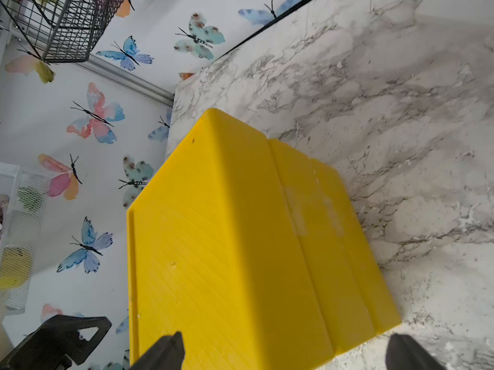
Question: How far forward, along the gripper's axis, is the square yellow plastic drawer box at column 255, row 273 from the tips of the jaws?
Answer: 7.7 centimetres

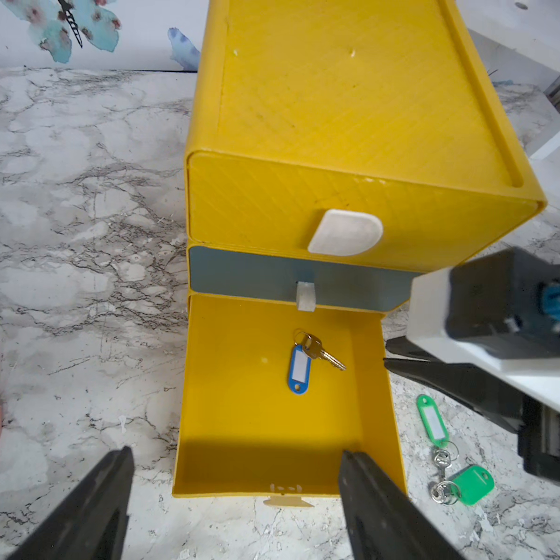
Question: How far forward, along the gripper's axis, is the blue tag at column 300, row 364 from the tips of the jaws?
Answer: 19.7 centimetres

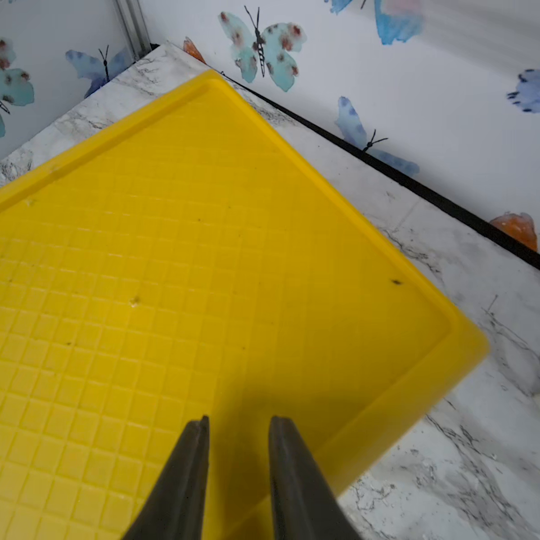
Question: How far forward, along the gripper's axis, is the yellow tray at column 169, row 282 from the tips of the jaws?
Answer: 4.9 centimetres

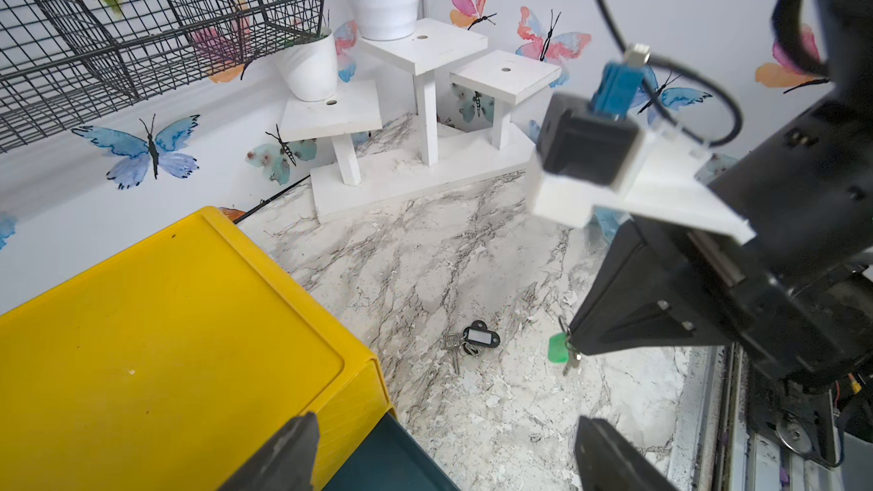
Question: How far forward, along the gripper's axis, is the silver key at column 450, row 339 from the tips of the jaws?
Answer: 27.3 centimetres

